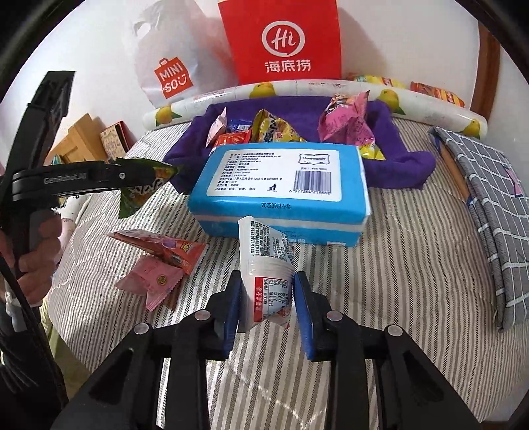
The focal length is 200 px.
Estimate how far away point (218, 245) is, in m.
0.210
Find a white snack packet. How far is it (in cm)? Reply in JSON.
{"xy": [268, 268], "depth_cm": 11.2}
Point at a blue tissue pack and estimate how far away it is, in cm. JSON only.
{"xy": [281, 185], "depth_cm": 16.1}
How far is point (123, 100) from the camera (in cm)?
51.4
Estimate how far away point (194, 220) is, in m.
0.235
